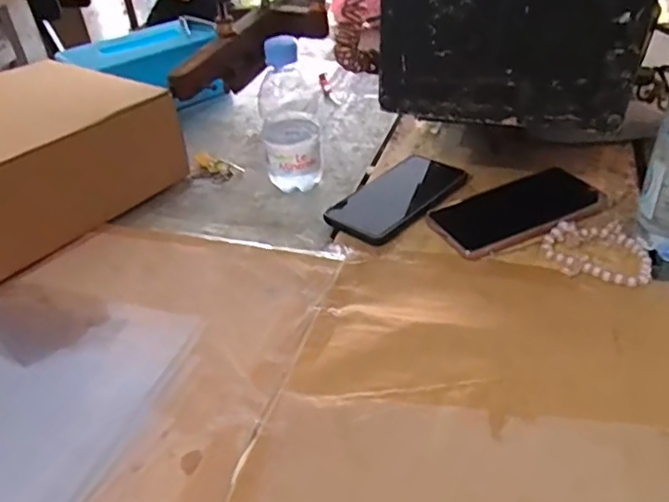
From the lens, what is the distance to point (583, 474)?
336mm

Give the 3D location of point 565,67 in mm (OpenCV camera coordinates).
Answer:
(179, -143, 435)

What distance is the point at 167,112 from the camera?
60.9cm

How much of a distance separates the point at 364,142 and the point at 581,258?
0.319m

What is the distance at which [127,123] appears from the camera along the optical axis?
580 mm

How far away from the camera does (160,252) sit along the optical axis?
540mm

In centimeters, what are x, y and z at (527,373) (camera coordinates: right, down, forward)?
(13.7, 8.7, 39.7)

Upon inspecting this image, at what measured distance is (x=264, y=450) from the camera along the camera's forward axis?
0.364 meters

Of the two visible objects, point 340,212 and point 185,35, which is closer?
point 340,212

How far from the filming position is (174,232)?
57.5 centimetres

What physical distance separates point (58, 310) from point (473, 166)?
1.474 ft

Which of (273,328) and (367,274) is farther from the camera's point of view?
(367,274)

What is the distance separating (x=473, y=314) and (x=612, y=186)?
247 millimetres

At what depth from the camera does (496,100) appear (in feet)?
1.530

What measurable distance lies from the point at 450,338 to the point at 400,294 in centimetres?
6.3

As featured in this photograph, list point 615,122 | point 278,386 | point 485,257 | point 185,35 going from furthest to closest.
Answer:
point 185,35, point 485,257, point 615,122, point 278,386

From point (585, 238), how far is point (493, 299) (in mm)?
123

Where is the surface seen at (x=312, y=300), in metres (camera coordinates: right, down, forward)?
(-0.018, 0.042, 0.471)

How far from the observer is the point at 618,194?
0.565 meters

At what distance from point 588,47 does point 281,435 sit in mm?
360

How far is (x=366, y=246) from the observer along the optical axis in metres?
0.536

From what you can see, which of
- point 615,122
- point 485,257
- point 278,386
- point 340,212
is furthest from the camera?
point 340,212
